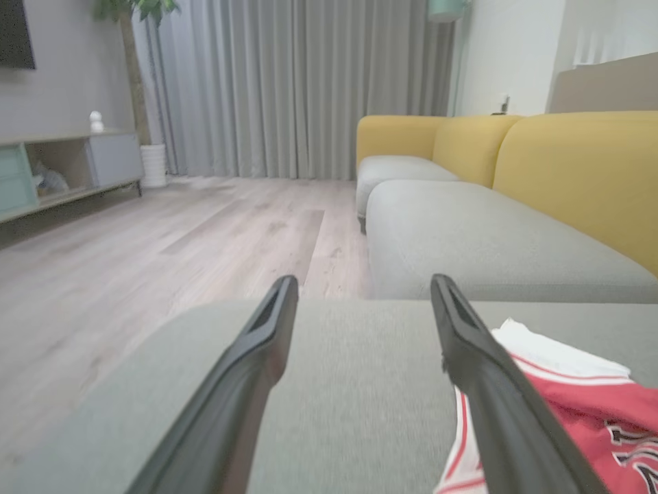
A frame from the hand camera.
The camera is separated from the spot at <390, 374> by 31.8 centimeters.
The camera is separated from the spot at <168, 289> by 132.5 centimeters.
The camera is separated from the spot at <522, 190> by 130.6 centimeters.
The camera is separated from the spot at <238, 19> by 334.9 centimeters.
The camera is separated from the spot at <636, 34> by 133.3 centimeters.
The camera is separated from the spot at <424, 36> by 331.2 centimeters.
